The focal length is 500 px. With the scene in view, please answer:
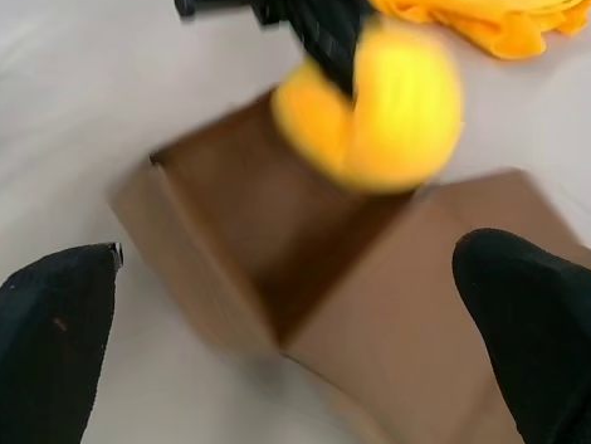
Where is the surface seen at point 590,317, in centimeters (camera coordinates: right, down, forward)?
(3.9, 1.3, 6.7)

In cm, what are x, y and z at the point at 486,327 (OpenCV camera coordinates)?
(3.5, 1.9, 9.1)

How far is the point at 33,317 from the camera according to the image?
0.209 feet

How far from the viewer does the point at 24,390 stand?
2.44 inches

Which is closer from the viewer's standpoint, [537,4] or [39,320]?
[39,320]

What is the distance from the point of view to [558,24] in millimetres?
517

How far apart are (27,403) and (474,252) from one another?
7.9 centimetres

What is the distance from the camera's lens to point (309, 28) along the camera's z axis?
186 mm

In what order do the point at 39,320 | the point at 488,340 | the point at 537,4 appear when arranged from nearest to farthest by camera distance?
the point at 39,320 < the point at 488,340 < the point at 537,4

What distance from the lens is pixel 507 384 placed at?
0.083m

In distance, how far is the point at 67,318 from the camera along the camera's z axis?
72 mm

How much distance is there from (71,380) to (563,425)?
0.072 m

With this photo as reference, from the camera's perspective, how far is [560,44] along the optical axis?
0.560 meters

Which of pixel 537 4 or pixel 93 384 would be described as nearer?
pixel 93 384

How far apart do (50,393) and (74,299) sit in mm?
14

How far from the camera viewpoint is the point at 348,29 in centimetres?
17.9

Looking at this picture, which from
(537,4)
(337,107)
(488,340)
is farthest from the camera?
(537,4)

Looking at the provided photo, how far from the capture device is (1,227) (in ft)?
0.906

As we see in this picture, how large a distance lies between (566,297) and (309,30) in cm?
14.6

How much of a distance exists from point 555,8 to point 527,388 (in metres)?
0.528

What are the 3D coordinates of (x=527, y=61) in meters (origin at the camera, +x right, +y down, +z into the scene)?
(0.246, -0.171, 0.530)
